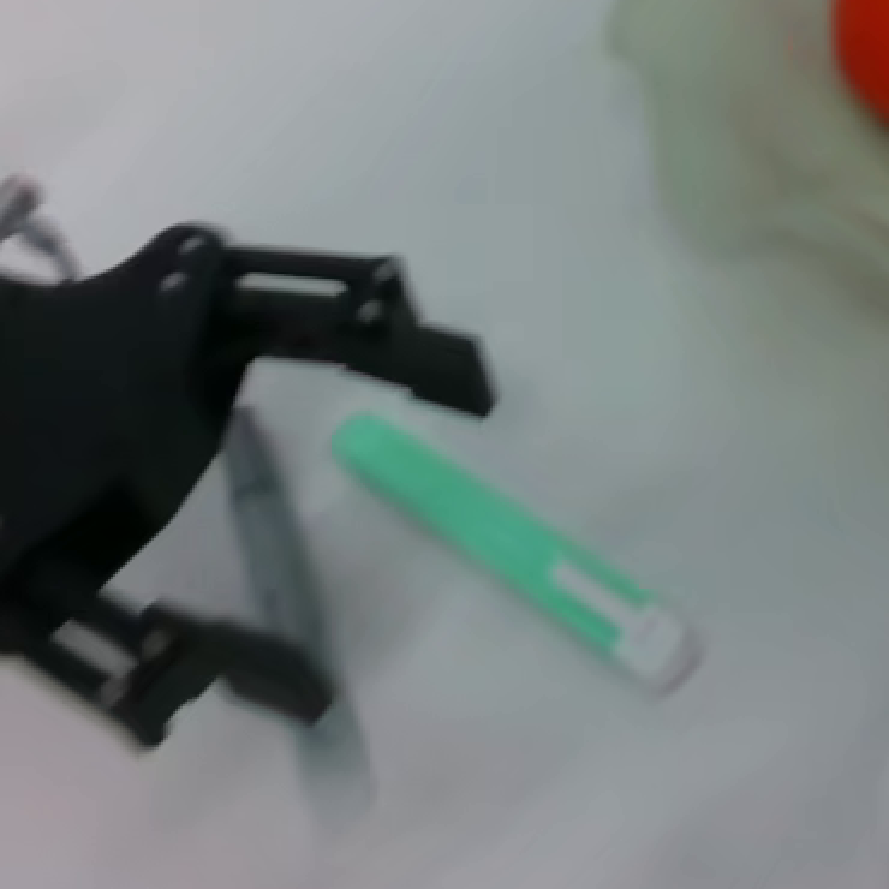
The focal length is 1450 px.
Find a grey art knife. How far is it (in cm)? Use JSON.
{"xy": [279, 575], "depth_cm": 36.6}
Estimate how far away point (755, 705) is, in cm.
31.3
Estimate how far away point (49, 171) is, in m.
0.535
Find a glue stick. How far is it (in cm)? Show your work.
Location: (505, 546)
Edge pixels: (494, 575), (536, 517)
Span in pixels = sqrt((536 - 494)**2 + (575 - 517)**2) = 72 px
Physical span ~ 1.7 cm
Depth = focal length * physical span / span in pixels = 1450 * 1.7 / 72 = 34.2 cm
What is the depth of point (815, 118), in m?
0.409
